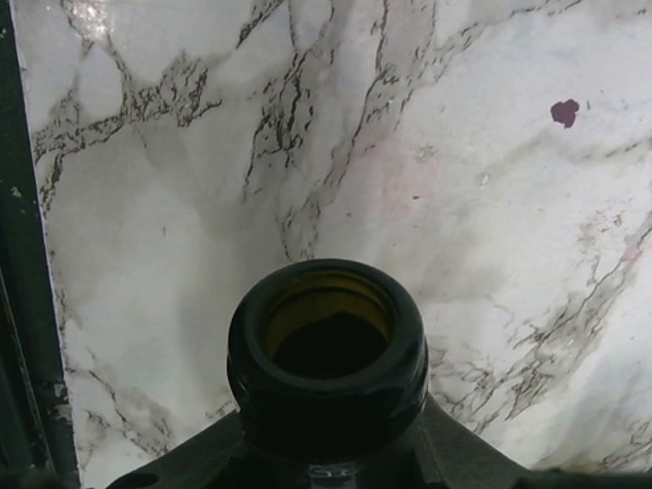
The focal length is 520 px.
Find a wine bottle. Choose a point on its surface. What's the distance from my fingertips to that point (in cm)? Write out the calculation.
Where the fingertips would meet: pixel (348, 379), depth ≈ 14.9 cm
Wine bottle: pixel (327, 343), depth ≈ 11.9 cm
Ahead = object depth - fingertip depth = 11.9 - 14.9 = -3.0 cm
Right of the fingertips ≈ -0.3 cm
Down from the fingertips ≈ -1.2 cm
Straight-line distance = sqrt(ahead^2 + right^2 + down^2) = sqrt((-3.0)^2 + (-0.3)^2 + (-1.2)^2) = 3.2 cm
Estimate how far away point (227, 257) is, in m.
0.167
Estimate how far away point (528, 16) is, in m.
0.128
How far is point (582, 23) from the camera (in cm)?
13.1
